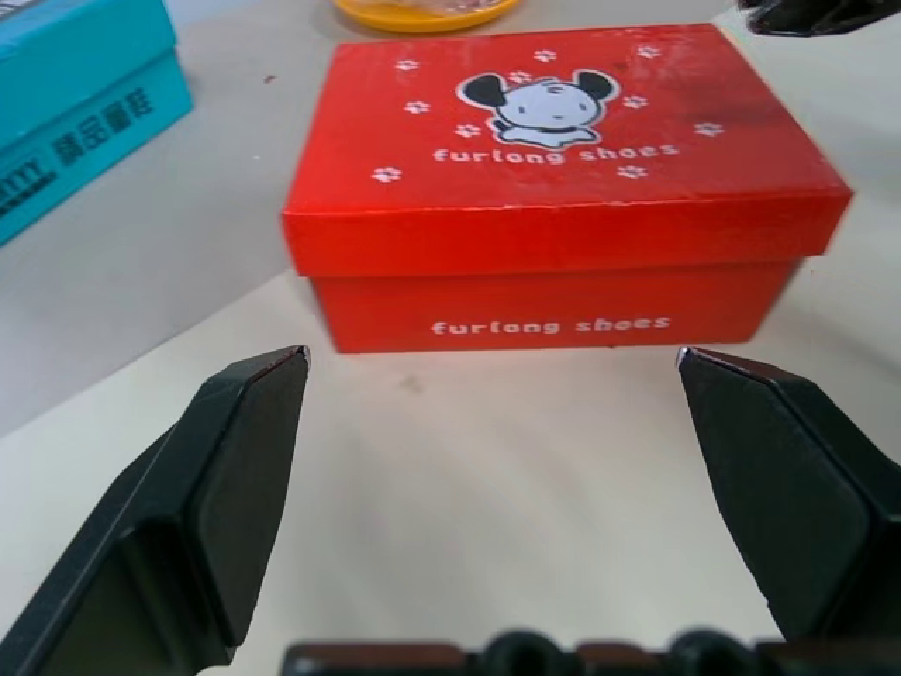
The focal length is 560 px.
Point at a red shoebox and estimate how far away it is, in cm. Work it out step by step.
Pixel: (573, 189)
Endpoints: (289, 197), (841, 179)
Apparent size = sqrt((841 - 289)**2 + (197 - 179)**2) = 552 px
Physical size ~ 19.8 cm
Distance = focal length * physical size / apparent size = 560 * 19.8 / 552 = 20.1 cm
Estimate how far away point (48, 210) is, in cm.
35.4
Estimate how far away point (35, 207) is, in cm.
34.6
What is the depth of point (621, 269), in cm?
21.7
